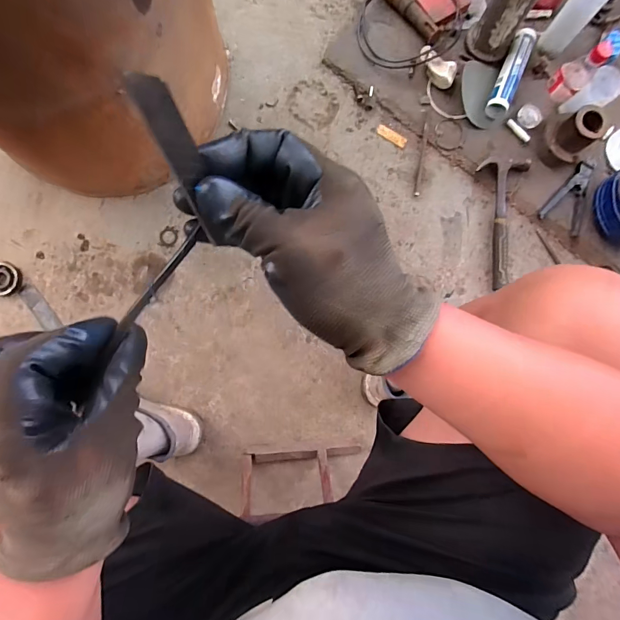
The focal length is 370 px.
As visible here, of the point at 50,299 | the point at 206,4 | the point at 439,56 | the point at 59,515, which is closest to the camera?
the point at 59,515

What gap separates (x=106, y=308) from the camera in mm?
858

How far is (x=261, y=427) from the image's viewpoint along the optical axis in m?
0.83

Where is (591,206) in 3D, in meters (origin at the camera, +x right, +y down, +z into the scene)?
(0.734, -0.268, 0.964)

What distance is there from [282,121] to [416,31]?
0.43m

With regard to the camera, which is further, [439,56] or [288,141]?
[439,56]

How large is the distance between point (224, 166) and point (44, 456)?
18.4cm

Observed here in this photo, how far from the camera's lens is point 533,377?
0.22 m

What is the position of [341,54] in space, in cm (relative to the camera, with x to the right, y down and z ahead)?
(8.1, -65.9, 96.5)

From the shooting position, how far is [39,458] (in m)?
0.20

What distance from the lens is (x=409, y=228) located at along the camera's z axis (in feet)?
3.00

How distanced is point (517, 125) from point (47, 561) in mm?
1191

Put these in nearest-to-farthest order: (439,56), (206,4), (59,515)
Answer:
(59,515) → (206,4) → (439,56)

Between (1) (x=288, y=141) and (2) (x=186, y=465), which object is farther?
(2) (x=186, y=465)

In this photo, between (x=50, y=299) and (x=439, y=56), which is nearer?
(x=50, y=299)

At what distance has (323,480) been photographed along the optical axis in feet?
2.49

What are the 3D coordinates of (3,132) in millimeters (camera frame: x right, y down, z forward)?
(-574, -331, 696)

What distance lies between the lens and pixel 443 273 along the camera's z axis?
91.7cm

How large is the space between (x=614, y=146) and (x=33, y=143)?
1.42 metres

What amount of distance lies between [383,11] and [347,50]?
5.91 inches

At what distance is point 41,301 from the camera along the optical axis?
0.84 meters

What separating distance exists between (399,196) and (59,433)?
87.8 centimetres

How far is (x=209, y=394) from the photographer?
2.750 feet
